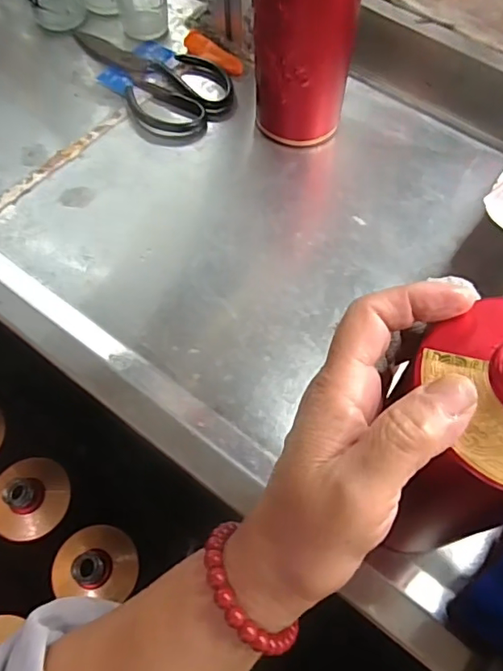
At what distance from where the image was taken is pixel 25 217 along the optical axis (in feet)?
1.536

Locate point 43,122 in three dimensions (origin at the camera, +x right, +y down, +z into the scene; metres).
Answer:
(-0.210, -0.216, 0.545)

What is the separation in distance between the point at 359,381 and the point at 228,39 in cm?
51.5

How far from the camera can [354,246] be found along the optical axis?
45.6 centimetres

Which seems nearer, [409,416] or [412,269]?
[409,416]

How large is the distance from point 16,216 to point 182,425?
25.1 centimetres

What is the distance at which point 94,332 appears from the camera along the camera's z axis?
40.6 centimetres

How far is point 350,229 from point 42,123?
331mm

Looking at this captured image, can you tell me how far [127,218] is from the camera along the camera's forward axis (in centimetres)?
47.1

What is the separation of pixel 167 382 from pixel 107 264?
0.409 ft

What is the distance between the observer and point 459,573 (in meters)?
0.332

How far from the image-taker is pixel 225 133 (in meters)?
0.529

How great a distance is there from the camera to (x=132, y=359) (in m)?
0.394

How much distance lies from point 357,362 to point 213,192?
32.9 cm

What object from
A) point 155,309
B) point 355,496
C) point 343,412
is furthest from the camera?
point 155,309

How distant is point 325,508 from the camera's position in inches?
7.13

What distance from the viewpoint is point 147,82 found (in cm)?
54.8

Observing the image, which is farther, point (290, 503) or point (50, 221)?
point (50, 221)

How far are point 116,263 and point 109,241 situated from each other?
0.081ft

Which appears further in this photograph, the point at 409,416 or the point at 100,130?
the point at 100,130

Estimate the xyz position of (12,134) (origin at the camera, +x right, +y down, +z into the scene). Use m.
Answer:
(-0.238, -0.199, 0.535)

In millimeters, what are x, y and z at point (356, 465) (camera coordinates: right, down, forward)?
(36, 45, 181)

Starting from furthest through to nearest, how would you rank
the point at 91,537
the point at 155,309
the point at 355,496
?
the point at 91,537 → the point at 155,309 → the point at 355,496
